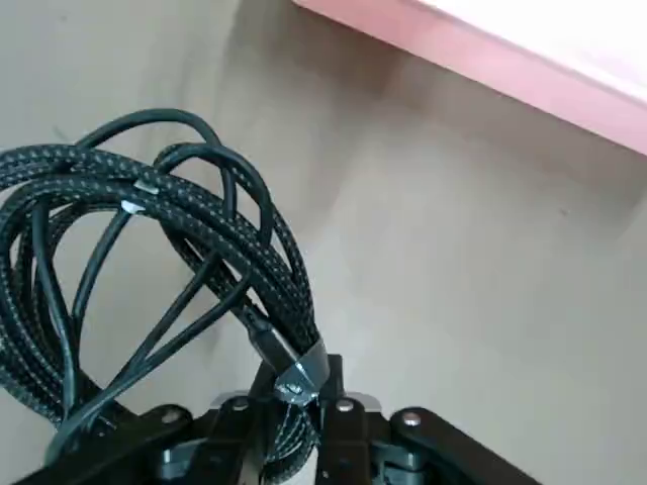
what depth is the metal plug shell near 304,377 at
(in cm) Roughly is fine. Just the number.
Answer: 12
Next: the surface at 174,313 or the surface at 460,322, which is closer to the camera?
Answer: surface at 174,313
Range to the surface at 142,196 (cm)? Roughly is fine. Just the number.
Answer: 12
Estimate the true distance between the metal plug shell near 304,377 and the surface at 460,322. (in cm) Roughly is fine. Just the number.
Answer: 23
